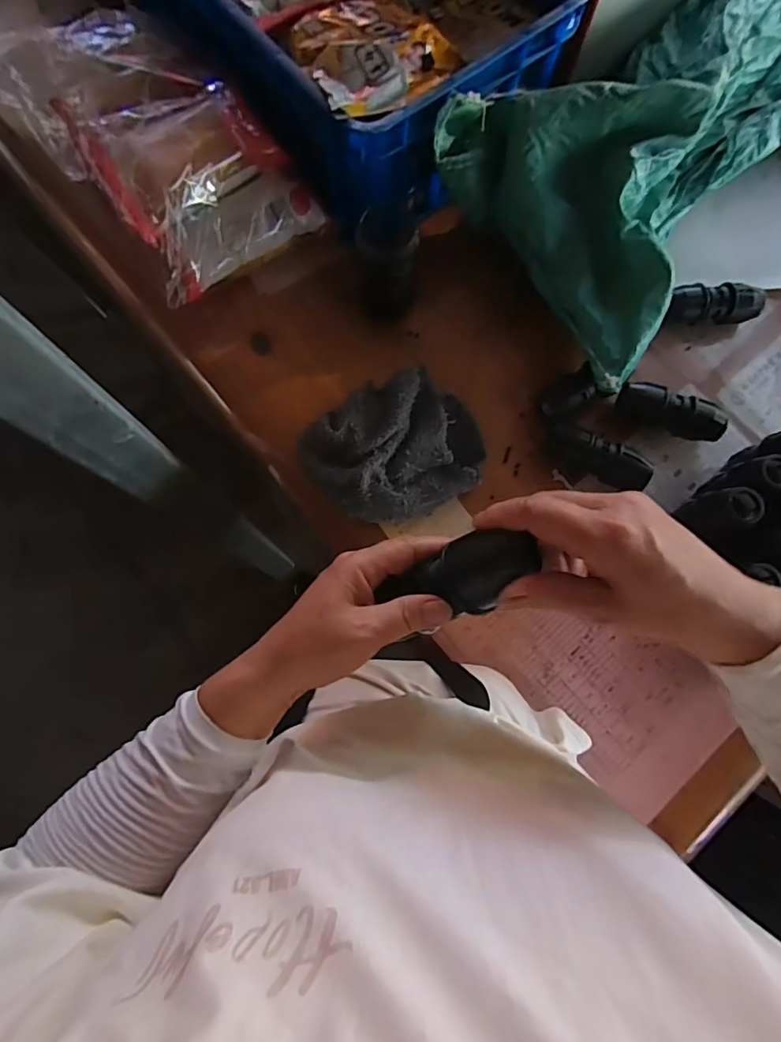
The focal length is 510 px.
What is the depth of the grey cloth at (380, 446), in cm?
58.1
